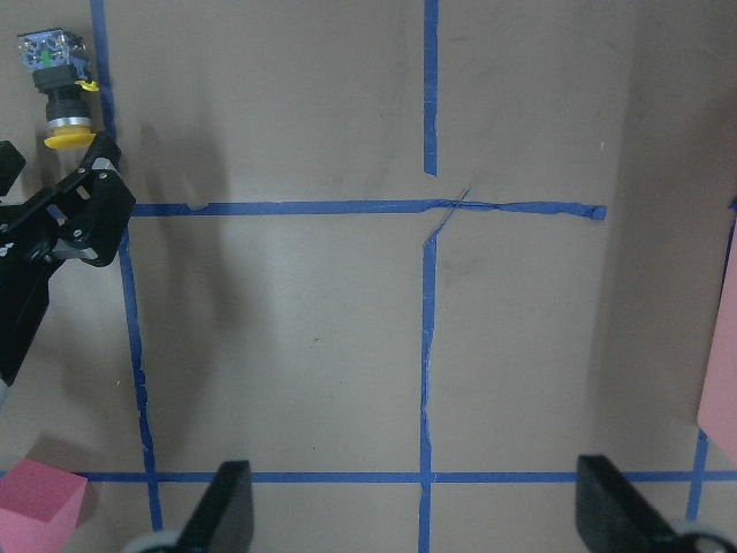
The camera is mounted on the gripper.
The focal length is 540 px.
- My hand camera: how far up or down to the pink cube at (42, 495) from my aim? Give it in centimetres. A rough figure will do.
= down by 15
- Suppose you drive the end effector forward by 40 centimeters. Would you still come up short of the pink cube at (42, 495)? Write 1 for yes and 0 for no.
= 0
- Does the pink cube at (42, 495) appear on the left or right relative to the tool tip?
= left
